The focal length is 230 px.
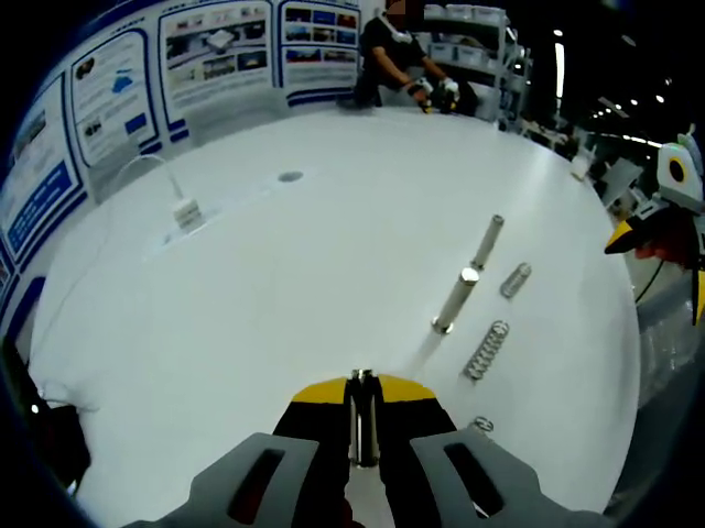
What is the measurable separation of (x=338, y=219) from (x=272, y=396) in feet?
0.639

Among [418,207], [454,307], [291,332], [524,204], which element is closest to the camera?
[454,307]

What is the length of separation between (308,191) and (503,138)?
1046 millimetres

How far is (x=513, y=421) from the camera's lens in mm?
109

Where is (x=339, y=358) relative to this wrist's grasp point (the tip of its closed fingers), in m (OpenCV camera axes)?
(-0.015, 0.002, 0.034)

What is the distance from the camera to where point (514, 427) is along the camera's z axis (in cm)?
10.6

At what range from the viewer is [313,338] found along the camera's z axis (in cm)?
16.0

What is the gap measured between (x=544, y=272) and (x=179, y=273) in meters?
0.411

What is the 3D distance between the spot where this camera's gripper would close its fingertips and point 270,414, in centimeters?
6.6

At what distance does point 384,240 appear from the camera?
0.236 m

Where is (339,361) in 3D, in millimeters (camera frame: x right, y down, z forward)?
(-11, 62, 149)

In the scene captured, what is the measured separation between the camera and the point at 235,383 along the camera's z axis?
0.131 metres

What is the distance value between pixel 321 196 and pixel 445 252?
0.174 m

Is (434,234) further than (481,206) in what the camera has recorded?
No

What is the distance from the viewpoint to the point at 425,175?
0.360 meters

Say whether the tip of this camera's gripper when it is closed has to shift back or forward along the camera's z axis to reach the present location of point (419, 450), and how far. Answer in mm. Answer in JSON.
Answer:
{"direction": "back", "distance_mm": 66}

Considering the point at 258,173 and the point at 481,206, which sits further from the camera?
the point at 258,173

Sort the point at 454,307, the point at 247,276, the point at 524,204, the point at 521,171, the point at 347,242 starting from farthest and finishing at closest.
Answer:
1. the point at 521,171
2. the point at 524,204
3. the point at 347,242
4. the point at 247,276
5. the point at 454,307

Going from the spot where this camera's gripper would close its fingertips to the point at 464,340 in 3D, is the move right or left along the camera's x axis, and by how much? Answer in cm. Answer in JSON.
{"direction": "right", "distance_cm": 7.8}

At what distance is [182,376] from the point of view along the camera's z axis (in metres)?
0.127

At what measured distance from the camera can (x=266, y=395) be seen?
12.8 centimetres

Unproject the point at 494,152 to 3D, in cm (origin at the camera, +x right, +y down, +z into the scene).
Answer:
(41.6, -35.4, 55.2)

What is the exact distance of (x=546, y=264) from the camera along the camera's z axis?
218 mm

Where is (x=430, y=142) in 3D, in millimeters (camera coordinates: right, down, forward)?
(194, -334, 527)

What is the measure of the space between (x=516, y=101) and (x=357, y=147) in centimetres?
363.6

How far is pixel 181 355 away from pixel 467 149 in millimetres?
715

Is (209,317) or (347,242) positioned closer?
(209,317)
